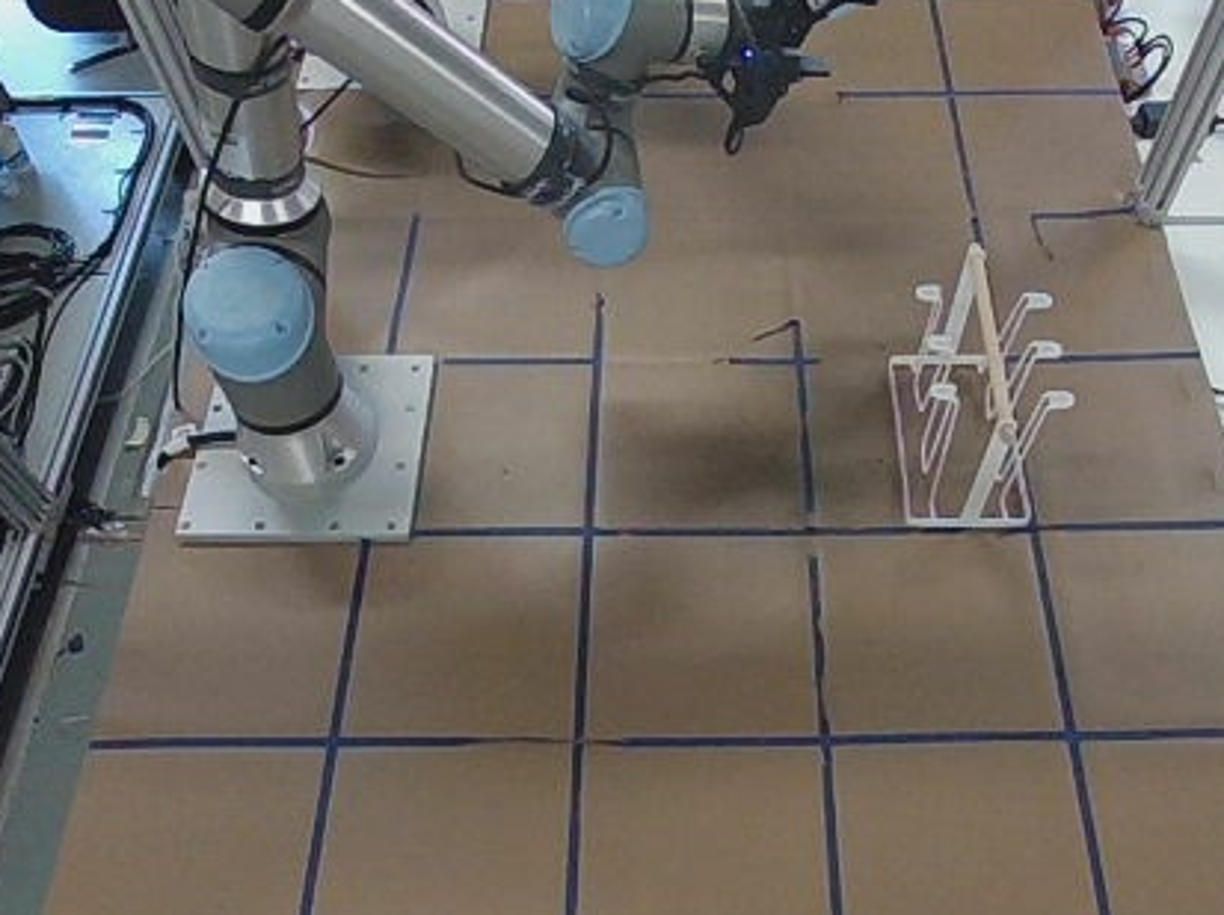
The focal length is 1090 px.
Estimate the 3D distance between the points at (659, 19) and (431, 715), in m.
0.68
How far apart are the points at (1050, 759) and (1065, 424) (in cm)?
41.0
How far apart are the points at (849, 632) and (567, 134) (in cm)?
54.0
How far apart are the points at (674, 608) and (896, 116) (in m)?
0.83
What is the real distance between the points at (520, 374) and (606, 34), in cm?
43.1
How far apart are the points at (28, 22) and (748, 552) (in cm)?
280.8
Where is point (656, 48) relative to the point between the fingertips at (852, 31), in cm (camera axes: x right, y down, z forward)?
-19.5, 8.3, -13.1
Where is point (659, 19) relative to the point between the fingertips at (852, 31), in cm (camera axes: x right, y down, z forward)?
-19.2, 6.6, -15.1
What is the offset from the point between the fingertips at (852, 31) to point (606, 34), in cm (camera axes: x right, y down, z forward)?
-23.8, 8.6, -16.5
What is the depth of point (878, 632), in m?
1.12
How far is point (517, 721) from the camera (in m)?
1.07
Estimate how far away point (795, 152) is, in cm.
147.4
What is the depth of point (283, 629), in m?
1.12
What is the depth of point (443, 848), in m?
1.01
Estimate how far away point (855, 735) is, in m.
1.06
